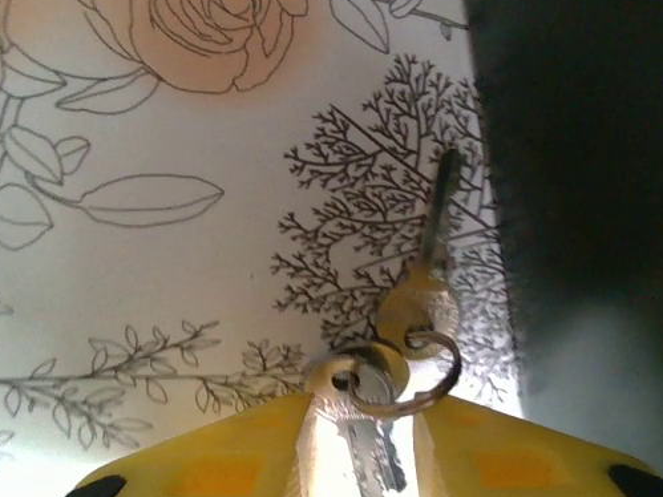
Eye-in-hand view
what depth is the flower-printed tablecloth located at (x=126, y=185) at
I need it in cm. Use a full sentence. From where the picture was taken, the flower-printed tablecloth located at (x=126, y=185) is about 8 cm away.
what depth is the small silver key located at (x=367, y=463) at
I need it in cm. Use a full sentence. From where the picture was taken, the small silver key located at (x=367, y=463) is about 11 cm away.
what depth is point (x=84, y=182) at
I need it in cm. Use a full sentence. From where the picture was taken, point (x=84, y=182) is about 8 cm away.
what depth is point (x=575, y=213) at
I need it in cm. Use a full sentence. From where the picture was taken, point (x=575, y=213) is about 7 cm away.
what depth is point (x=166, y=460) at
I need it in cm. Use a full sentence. From where the picture was taken, point (x=166, y=460) is about 7 cm away.
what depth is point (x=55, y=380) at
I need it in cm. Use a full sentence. From where the picture was taken, point (x=55, y=380) is about 9 cm away.
